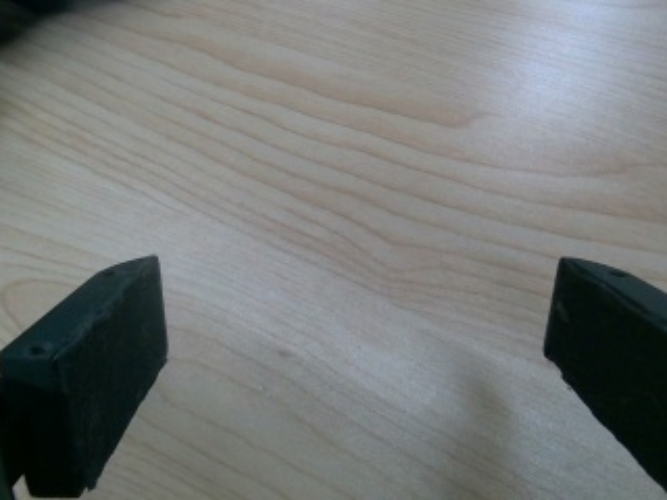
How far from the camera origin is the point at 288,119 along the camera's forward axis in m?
0.16

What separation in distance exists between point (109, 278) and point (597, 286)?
3.41 inches

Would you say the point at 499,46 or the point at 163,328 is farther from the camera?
the point at 499,46

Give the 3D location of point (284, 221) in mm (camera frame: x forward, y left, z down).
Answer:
(141, 15, -9)

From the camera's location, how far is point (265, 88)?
17.1 cm

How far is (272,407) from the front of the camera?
0.373ft

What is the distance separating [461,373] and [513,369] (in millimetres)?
14

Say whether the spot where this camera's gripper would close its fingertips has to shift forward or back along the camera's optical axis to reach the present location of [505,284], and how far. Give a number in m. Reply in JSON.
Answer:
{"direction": "forward", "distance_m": 0.020}

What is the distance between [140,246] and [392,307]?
77 millimetres

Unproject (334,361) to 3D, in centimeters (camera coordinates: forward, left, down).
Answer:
(12.0, 0.0, 2.9)

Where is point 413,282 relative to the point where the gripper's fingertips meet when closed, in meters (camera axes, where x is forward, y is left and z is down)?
(0.019, -0.018, 0.003)

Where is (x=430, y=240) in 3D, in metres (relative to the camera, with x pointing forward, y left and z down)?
(0.139, -0.029, -0.003)

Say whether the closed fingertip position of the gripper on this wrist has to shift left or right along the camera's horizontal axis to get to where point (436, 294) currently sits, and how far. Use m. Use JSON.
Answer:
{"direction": "right", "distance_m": 0.025}

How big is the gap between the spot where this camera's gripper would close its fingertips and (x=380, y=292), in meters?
0.02

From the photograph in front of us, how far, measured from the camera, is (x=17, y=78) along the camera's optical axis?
0.17 m

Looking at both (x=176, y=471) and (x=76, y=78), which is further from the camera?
(x=76, y=78)

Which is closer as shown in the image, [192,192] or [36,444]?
[36,444]

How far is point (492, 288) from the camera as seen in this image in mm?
132

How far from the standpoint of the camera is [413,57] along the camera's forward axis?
7.14 inches

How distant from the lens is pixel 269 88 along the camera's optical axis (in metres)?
0.17

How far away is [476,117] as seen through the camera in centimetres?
16.5

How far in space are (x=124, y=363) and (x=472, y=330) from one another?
0.09 metres

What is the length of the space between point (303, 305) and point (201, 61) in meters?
0.11

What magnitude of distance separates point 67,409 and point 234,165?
0.346 ft

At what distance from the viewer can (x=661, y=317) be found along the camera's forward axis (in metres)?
0.07

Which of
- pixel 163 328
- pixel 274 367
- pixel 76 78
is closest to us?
pixel 163 328

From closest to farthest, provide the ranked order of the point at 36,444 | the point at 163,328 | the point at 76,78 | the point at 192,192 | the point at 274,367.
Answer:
the point at 36,444, the point at 163,328, the point at 274,367, the point at 192,192, the point at 76,78
